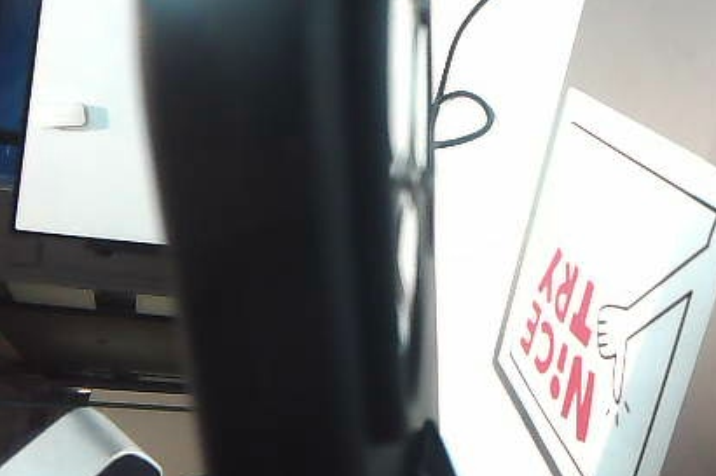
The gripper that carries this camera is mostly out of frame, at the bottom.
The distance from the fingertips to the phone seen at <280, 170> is 5.1 cm.
